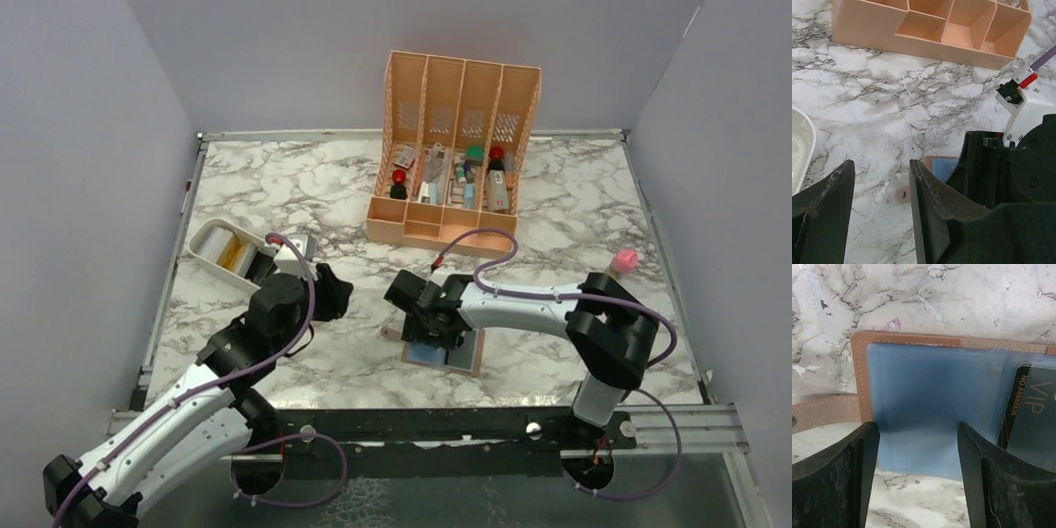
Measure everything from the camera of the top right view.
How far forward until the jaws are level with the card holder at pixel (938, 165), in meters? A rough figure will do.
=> 0.11 m
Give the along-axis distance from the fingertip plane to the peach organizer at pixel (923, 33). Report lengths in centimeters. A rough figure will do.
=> 29 cm
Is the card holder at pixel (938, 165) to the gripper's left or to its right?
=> right
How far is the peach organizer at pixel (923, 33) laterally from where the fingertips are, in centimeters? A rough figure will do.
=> 5 cm right
